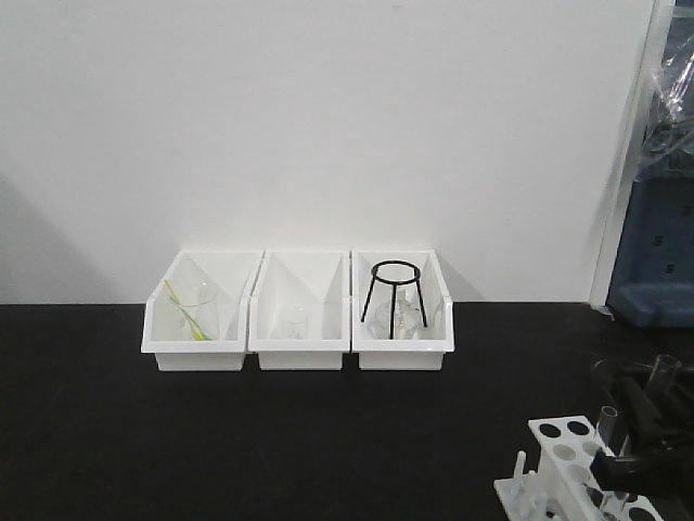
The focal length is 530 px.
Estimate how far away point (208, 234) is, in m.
0.97
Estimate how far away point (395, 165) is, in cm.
92.4
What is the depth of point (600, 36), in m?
0.84
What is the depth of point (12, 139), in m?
0.90
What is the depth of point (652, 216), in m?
0.94
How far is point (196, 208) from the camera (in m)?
0.95
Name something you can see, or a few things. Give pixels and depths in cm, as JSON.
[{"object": "small clear glass beaker", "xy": [294, 317], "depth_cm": 97.0}, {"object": "clear glass flask", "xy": [408, 325], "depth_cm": 92.0}, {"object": "clear beaker with yellow stick", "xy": [198, 310], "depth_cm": 99.0}, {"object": "clear plastic bag of pegs", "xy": [667, 150], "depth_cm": 82.1}, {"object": "grey pegboard drying rack", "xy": [652, 282], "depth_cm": 98.5}, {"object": "black wire tripod stand", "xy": [375, 266], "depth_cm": 98.9}]
